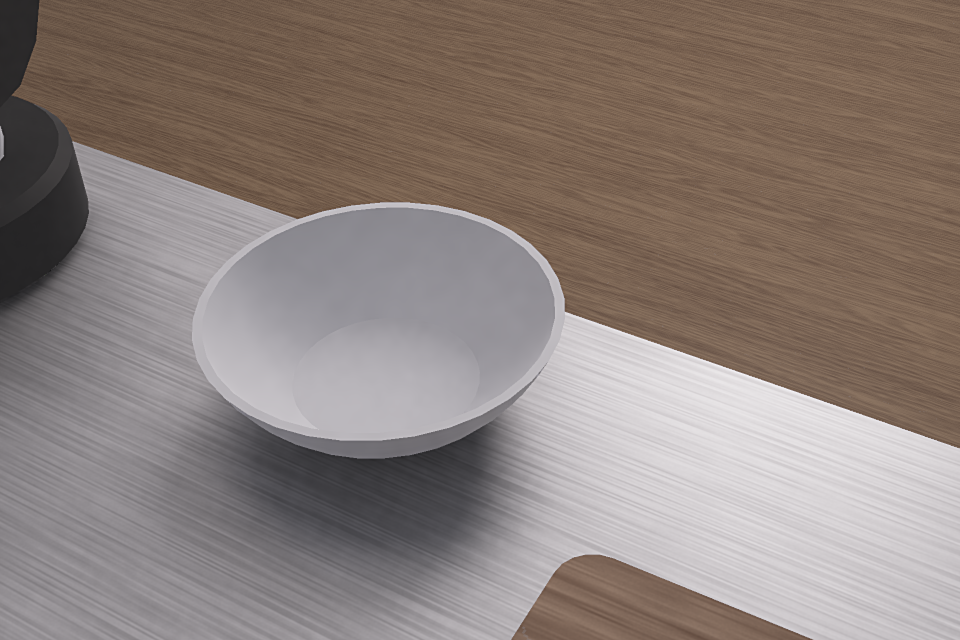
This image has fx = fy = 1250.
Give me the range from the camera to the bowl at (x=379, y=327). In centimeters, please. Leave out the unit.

42.1

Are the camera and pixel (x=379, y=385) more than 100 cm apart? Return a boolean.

False

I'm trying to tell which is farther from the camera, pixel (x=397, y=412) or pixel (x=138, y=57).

pixel (x=138, y=57)

